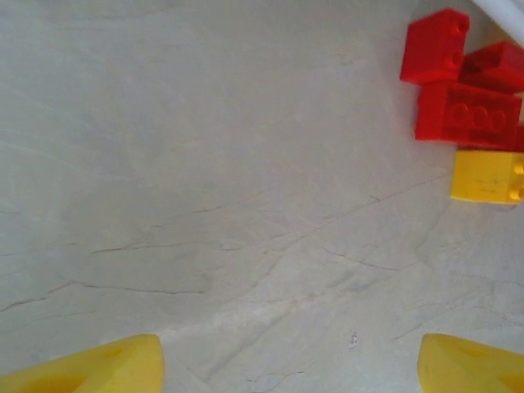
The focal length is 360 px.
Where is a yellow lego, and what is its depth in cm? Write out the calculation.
Location: (487, 177)
Endpoints: (489, 201), (494, 151)
Size in pixels = √((494 - 489)² + (201 - 151)²) = 50 px
True size ≈ 3.1 cm
Distance from the camera = focal length · true size / size in pixels = 360 · 3.1 / 50 = 22.3 cm
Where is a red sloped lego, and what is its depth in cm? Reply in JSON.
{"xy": [436, 38], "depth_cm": 18.5}
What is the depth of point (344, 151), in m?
0.202
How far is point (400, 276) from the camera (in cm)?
23.7
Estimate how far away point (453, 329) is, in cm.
26.7
